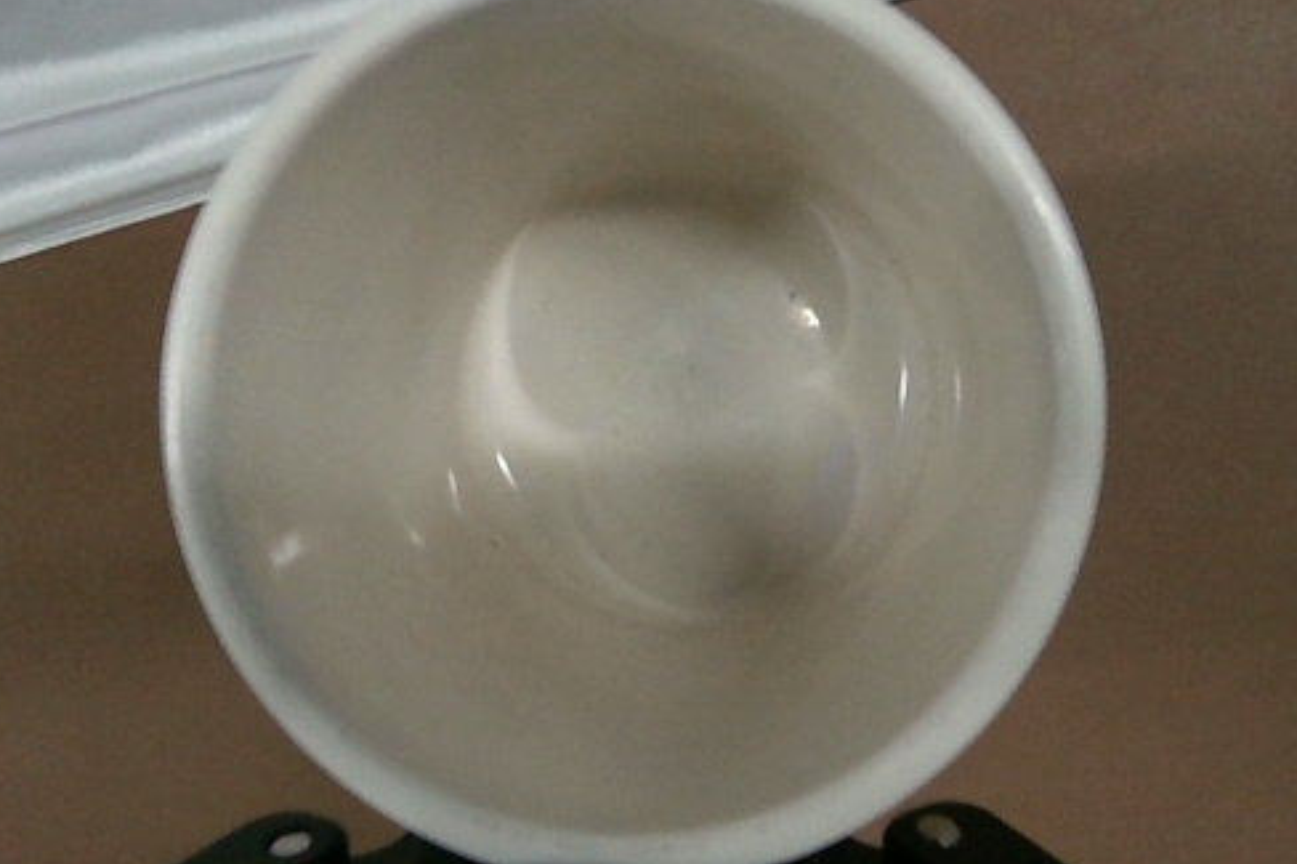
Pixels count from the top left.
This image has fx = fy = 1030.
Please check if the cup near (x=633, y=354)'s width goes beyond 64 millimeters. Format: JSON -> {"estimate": true}
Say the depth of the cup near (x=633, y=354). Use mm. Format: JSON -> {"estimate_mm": 189}
